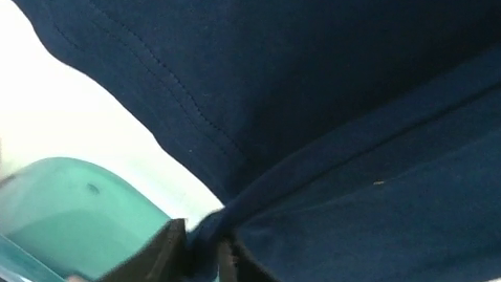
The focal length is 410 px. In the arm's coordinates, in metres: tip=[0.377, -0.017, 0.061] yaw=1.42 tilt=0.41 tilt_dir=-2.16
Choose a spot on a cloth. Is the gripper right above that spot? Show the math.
Cloth: pixel (347, 80)
Going straight down, the gripper lands at: (237, 166)
Error right in the image ≈ 0.036 m
Error up in the image ≈ 0.047 m
Image right, in the arm's axes = (cos(yaw), sin(yaw)) = (cos(1.42), sin(1.42)) = (0.150, 0.989)
Image up, in the arm's axes = (-sin(yaw), cos(yaw)) = (-0.989, 0.150)
Move = error right × image right + error up × image up = 0.036 × (0.150, 0.989) + 0.047 × (-0.989, 0.150) = (-0.041, 0.043) m
Goal = tip + move = (0.377, -0.017) + (-0.041, 0.043) = (0.336, 0.026) m
Length of the move = √((-0.041)² + 0.043²) = 0.059 m
Lined up (within 0.02 m)? 0.059 ≥ 0.02, so no
